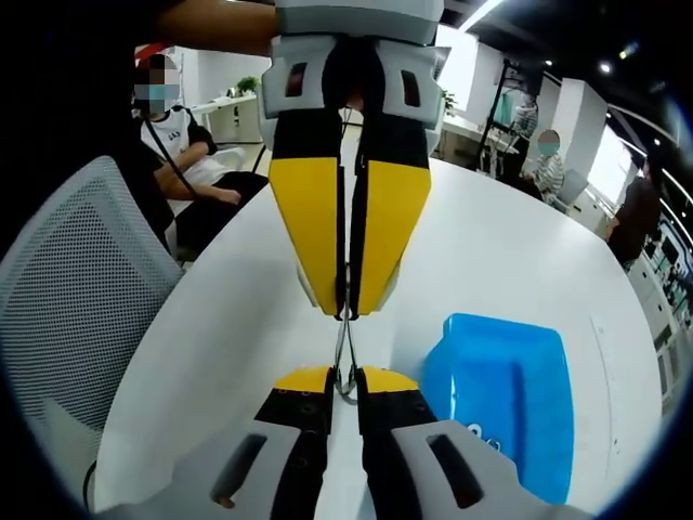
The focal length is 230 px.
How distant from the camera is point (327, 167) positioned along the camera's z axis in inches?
2.45

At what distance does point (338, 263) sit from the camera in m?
0.065

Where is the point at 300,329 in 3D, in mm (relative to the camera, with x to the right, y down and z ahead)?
(-38, 52, 176)

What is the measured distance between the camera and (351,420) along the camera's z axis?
129mm

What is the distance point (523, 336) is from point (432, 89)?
0.591 ft

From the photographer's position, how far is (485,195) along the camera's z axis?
1.400ft

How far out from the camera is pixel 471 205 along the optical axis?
0.375 m

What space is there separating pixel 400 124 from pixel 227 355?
0.182 m

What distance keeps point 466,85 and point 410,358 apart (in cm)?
451.3

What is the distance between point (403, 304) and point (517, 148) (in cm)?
222.5

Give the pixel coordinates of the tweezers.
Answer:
(344, 345)

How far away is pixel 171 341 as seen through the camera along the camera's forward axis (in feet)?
0.476

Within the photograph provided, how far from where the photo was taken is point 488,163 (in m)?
1.741

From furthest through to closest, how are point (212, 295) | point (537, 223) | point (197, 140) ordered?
point (197, 140), point (537, 223), point (212, 295)

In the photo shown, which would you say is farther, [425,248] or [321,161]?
[425,248]

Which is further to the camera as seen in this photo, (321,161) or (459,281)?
(459,281)

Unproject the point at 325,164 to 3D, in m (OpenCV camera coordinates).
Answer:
(-0.007, -0.030, 0.062)

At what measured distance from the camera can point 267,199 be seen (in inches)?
12.09
